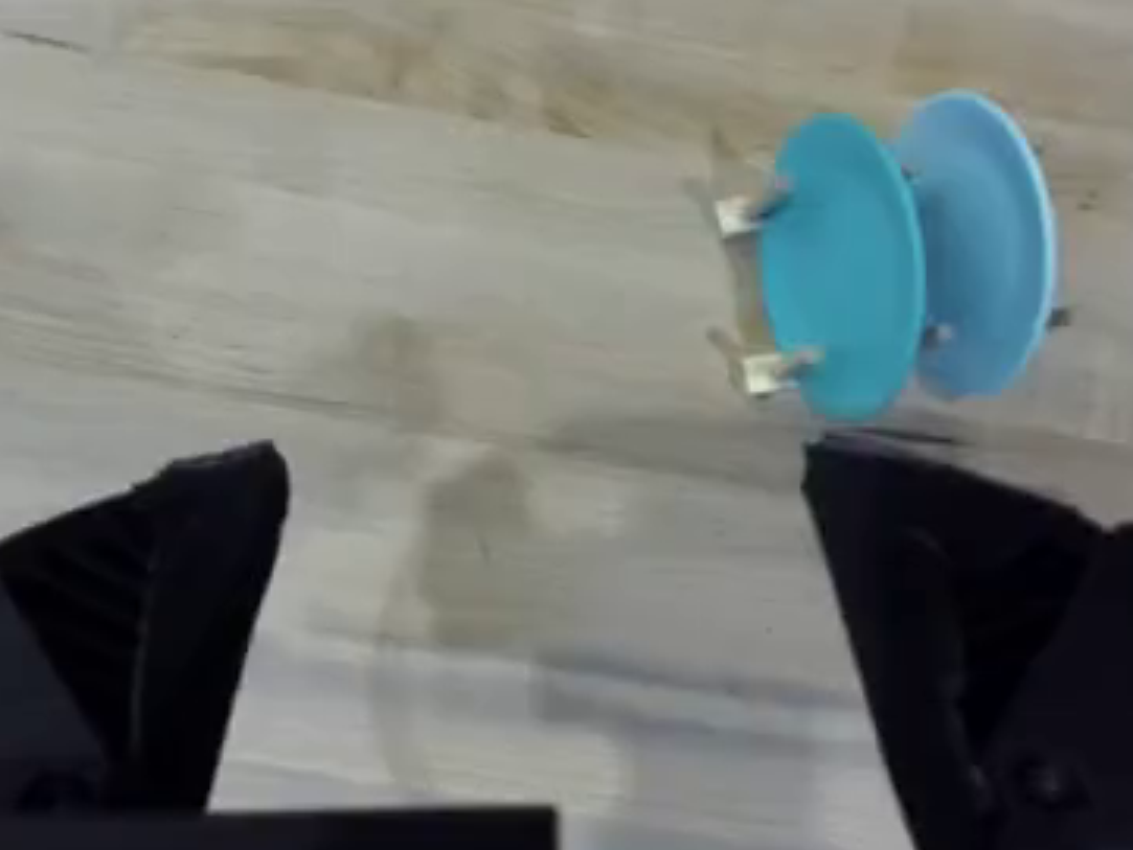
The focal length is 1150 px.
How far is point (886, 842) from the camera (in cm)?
48.1
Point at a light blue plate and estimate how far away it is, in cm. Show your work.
Pixel: (842, 243)
Opposite edges: (842, 117), (842, 418)
Apparent span = 418 − 117 = 301 px
Real span ≈ 11.2 cm
Depth = focal length × real span ÷ apparent span = 1150 × 11.2 ÷ 301 = 42.8 cm
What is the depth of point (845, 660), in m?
0.485
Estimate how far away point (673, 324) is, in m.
0.492
